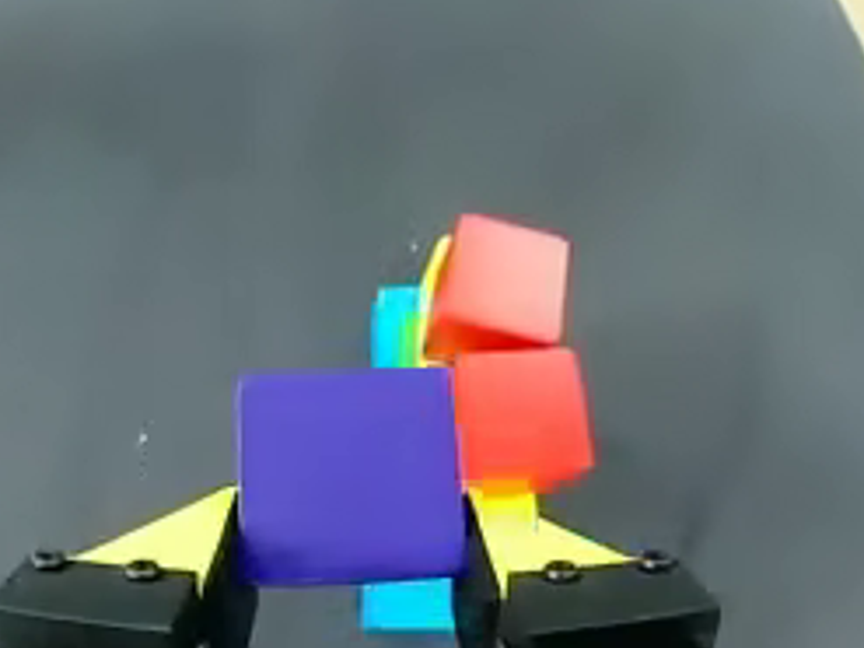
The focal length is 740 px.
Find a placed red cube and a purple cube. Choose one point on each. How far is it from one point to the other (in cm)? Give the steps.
Placed red cube: pixel (522, 411), depth ~ 16.1 cm
Purple cube: pixel (351, 499), depth ~ 9.0 cm
Offset in the image plane ~ 3.6 cm
Depth offset = 16.1 - 9.0 = 7.1 cm
Straight-line distance = sqrt(offset in the image plane**2 + depth offset**2) = sqrt(3.6**2 + 7.1**2) = 8.0 cm
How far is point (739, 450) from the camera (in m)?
0.283
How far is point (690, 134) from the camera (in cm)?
37.6
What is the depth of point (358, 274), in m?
0.310
